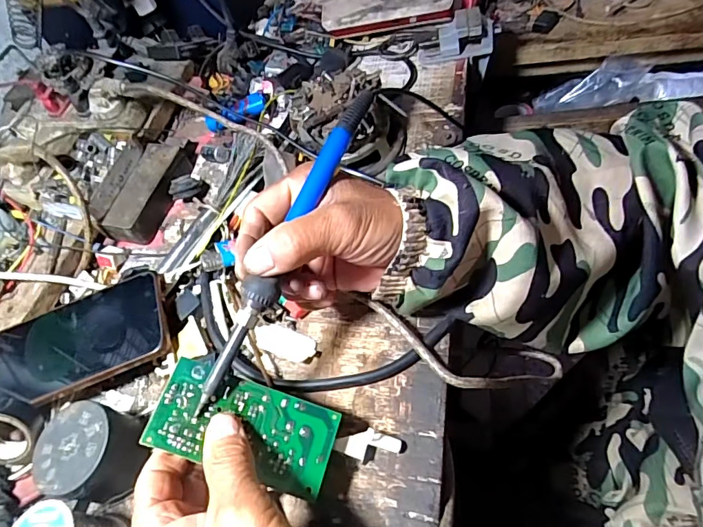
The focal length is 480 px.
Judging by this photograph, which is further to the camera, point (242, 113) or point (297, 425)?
point (242, 113)

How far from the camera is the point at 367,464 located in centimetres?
30.1

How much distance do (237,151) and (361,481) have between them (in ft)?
0.958

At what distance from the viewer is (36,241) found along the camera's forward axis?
435 mm

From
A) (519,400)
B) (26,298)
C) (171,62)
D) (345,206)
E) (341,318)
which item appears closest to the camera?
(345,206)

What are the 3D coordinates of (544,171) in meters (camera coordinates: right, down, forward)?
(0.127, -0.061, 0.318)

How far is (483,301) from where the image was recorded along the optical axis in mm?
313

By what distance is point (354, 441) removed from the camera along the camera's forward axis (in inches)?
11.58

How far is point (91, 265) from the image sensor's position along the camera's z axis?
44.4 cm

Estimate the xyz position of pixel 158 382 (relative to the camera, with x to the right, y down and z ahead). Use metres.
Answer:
(-0.149, 0.092, 0.363)

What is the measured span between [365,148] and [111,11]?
1.084 ft

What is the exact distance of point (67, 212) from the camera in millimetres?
435

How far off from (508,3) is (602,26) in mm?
112

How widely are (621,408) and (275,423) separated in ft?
1.426

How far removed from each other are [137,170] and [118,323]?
0.580ft

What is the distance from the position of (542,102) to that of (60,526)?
62.6 cm

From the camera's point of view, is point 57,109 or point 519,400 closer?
point 57,109

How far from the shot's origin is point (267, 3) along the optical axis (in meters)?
0.645

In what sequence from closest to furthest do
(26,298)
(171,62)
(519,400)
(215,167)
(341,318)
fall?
(341,318), (26,298), (215,167), (171,62), (519,400)

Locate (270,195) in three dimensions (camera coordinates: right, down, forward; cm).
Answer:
(-5.0, -4.2, 29.2)

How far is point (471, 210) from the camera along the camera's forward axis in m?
0.268

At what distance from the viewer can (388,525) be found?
0.915ft

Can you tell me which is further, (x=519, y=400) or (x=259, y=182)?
(x=519, y=400)
